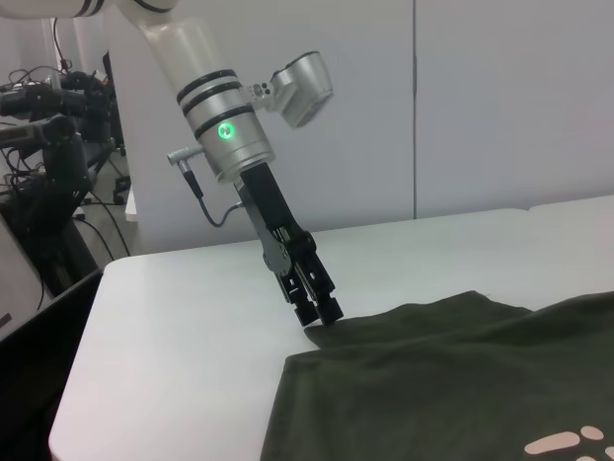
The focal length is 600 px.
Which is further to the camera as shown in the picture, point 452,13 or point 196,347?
point 452,13

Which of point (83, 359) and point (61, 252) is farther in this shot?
point (61, 252)

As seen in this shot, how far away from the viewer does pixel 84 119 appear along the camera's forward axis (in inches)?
63.65

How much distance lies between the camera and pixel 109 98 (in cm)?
165.4

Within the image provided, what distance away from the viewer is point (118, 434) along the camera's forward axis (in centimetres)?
44.3

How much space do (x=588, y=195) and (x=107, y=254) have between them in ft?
5.037

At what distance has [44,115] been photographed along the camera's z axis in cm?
149.4

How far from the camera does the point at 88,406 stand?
0.482 metres

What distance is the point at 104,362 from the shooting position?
0.547 m

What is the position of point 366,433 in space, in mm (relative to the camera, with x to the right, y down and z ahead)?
(41, 141, 416)

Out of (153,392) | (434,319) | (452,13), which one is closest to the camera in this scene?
(153,392)

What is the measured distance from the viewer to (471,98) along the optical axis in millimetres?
855

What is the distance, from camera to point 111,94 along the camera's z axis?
1.658m

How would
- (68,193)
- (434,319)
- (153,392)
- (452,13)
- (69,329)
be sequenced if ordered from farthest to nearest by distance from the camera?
(68,193), (452,13), (69,329), (434,319), (153,392)

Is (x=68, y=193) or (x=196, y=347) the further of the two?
(x=68, y=193)

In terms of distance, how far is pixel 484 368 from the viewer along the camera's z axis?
477mm

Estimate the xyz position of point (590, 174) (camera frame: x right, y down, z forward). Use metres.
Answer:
(0.435, -0.086, 0.920)

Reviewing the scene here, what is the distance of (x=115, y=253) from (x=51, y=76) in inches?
23.65

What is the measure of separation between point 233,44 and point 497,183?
1.424 feet

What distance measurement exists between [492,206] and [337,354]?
0.493 metres

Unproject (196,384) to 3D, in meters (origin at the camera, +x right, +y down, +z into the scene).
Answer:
(-0.091, 0.128, 0.498)

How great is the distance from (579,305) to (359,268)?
245mm

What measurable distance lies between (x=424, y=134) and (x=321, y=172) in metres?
0.159
